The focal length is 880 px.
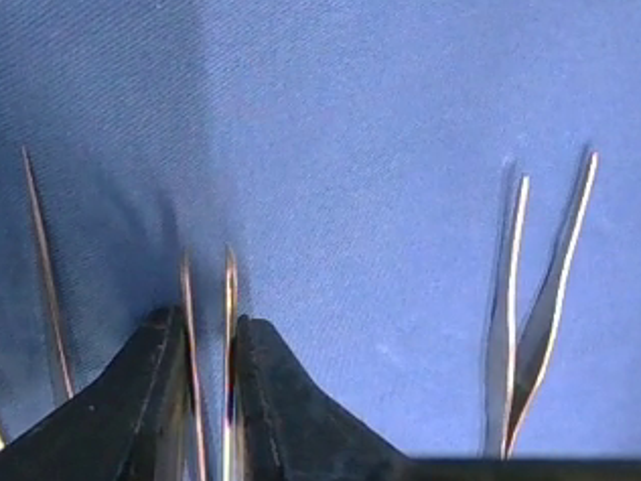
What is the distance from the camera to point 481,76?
0.476ft

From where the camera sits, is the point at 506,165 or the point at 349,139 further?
the point at 506,165

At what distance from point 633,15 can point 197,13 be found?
0.078 metres

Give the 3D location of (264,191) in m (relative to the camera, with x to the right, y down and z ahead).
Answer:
(-0.009, -0.008, 0.138)

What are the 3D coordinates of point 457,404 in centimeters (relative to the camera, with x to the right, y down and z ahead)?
(2.9, 3.6, 19.7)

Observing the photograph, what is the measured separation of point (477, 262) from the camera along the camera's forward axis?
0.172 m

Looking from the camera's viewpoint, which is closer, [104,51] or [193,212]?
[104,51]

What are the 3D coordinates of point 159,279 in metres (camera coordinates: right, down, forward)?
(-0.026, 0.006, 0.139)

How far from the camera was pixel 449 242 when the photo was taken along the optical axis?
165mm

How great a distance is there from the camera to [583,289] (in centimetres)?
19.3

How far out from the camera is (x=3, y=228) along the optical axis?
12.1cm

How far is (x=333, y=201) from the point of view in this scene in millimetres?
146

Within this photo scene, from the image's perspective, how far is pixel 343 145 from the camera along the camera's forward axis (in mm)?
140

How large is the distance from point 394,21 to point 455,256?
0.053 metres

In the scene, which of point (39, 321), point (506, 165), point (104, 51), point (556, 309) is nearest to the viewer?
point (104, 51)

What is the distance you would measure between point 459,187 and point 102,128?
67mm

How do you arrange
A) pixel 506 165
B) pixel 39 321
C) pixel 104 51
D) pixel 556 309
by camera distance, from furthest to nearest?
pixel 556 309, pixel 506 165, pixel 39 321, pixel 104 51

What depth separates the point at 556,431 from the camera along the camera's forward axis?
0.223 meters

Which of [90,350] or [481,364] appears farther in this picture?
[481,364]

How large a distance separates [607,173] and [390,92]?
0.057 m

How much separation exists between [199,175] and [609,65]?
7.5cm

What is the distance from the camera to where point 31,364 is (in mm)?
137

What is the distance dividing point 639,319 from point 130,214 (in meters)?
0.131
